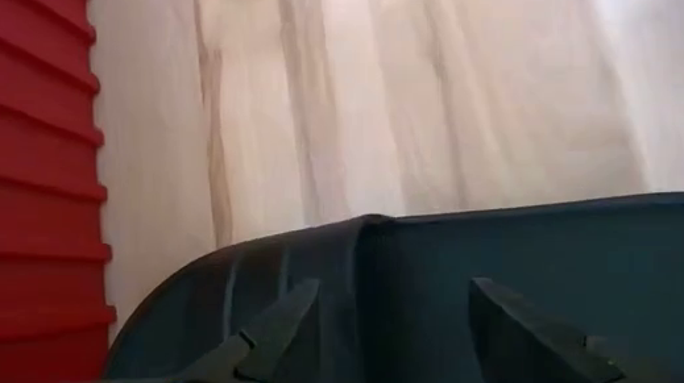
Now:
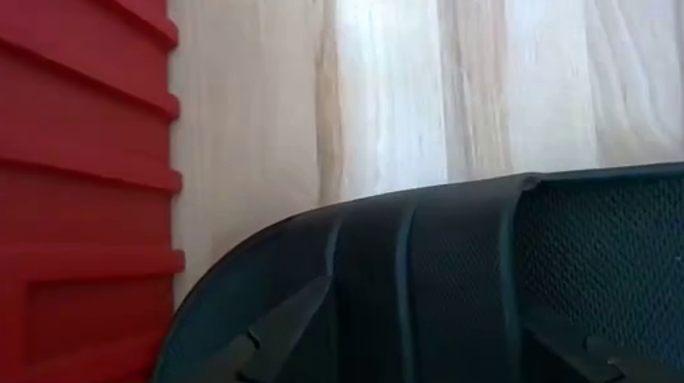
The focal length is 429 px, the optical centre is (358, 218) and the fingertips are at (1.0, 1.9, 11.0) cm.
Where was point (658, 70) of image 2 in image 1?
[437, 145]
